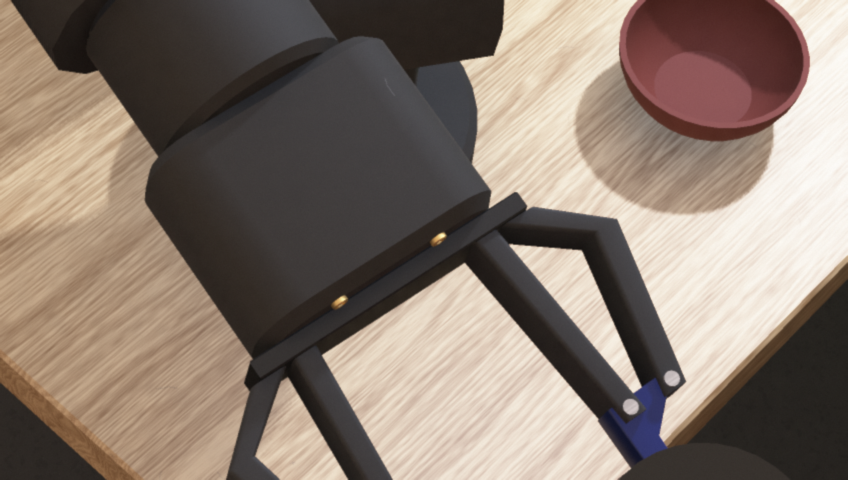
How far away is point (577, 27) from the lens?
1022mm

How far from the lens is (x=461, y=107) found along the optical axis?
3.105 ft

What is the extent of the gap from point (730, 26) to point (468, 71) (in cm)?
12.7

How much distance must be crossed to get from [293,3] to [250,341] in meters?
0.097

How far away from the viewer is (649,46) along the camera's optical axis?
1.004 metres

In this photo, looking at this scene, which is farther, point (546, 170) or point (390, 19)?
point (546, 170)

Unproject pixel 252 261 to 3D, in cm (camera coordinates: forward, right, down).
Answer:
(58.6, -4.7, 0.6)

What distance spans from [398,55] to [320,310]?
0.879 ft

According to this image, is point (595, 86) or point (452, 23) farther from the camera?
point (595, 86)

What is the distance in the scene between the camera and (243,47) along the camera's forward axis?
594mm

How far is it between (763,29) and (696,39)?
0.032m

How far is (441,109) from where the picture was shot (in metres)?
0.945

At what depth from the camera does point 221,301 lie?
1.967 ft

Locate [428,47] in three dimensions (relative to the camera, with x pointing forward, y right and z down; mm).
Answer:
(838, 2, -75)

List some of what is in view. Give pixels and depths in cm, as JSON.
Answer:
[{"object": "bowl", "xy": [713, 64], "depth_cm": 101.0}]

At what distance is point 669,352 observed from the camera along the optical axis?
0.609m

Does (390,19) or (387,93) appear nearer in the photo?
(387,93)

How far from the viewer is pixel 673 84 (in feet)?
3.287
